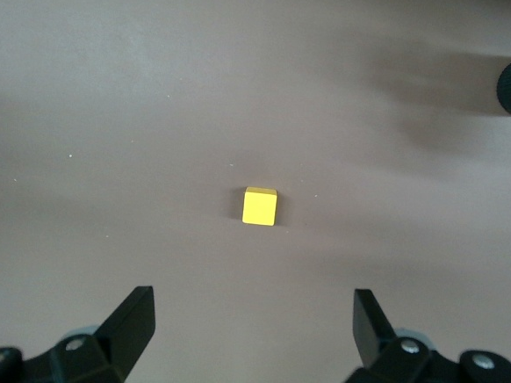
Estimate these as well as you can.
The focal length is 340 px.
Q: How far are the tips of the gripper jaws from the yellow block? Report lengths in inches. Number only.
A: 14.3
